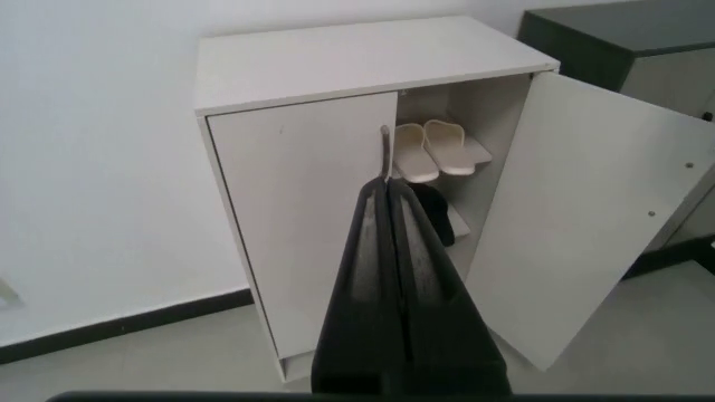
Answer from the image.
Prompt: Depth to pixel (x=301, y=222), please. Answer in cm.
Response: 58.7 centimetres

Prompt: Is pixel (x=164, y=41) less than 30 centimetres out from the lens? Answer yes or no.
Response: no

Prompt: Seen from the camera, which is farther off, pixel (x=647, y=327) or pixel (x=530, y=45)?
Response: pixel (x=647, y=327)

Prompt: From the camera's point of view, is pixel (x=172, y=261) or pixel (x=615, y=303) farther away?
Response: pixel (x=615, y=303)

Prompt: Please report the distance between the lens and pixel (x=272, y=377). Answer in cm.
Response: 99.0 centimetres

